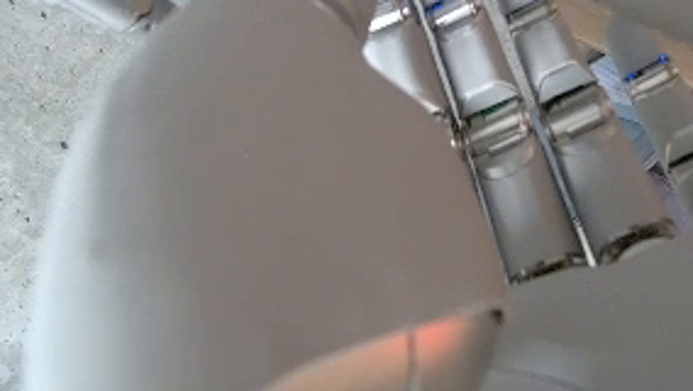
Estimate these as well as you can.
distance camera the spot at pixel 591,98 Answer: Somewhere near 4.3 inches.
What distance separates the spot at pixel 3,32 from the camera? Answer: Close to 24.7 inches.
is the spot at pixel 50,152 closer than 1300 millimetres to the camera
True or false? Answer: True
